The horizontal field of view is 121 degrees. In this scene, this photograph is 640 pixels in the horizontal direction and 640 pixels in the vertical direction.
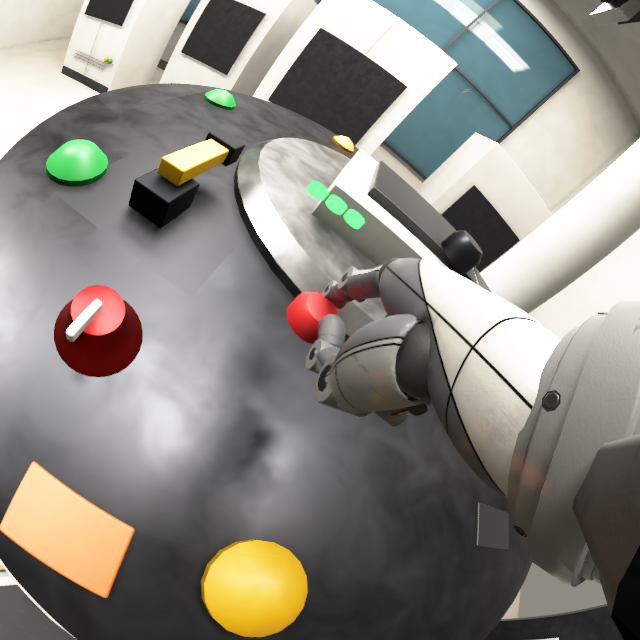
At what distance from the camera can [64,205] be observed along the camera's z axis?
186 mm

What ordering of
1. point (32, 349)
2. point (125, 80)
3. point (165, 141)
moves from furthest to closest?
point (125, 80), point (165, 141), point (32, 349)

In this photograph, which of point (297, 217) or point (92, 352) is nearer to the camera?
point (92, 352)

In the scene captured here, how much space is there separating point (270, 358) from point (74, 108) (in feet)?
1.411

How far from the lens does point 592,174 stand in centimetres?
218.9

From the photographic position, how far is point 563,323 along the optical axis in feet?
6.407

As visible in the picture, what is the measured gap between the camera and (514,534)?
30.6cm

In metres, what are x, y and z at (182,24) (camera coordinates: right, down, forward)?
(-1.607, -3.454, 2.066)

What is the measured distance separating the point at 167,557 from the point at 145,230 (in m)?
0.251

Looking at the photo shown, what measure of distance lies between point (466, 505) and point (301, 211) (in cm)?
40.0

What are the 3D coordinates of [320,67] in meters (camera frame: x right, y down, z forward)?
(0.003, -1.471, 1.340)

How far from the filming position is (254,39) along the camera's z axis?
1497 mm

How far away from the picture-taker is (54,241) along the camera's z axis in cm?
16.9

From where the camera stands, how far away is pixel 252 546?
0.471 feet

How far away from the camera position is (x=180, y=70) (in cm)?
170.0

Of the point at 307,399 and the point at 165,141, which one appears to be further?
the point at 165,141

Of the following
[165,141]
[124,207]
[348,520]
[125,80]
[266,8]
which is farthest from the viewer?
[125,80]

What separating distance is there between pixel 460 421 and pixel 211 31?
107.92 inches

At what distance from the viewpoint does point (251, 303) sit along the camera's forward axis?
0.263 metres

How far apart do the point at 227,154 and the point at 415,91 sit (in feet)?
5.496

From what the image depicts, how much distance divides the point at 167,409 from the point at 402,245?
0.988 ft

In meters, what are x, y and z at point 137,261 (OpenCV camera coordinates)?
(-0.148, -0.047, 0.212)

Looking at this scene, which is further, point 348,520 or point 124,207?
point 124,207
